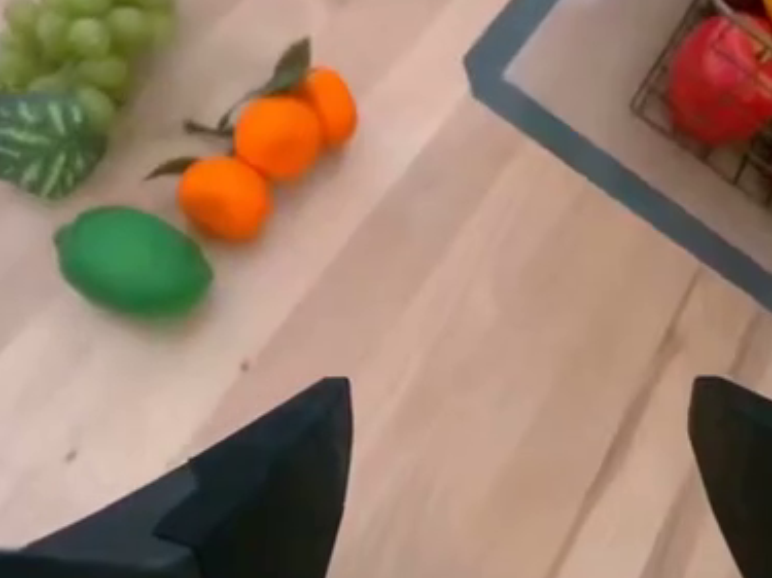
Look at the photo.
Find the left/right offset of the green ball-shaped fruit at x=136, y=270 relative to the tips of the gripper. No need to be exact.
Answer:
Left 6 in
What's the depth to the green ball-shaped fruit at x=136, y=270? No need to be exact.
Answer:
11 in
